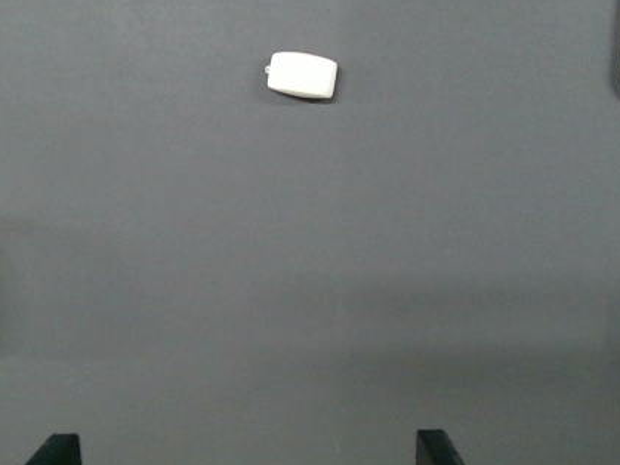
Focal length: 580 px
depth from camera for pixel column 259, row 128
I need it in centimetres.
~56.8 centimetres
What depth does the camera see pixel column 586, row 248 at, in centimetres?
~59.2 centimetres
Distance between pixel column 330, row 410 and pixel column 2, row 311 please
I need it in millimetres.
~372 millimetres
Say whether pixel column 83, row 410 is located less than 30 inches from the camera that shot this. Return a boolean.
True
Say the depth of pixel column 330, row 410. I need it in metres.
~0.624 metres
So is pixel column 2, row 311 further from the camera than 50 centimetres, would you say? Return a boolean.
True
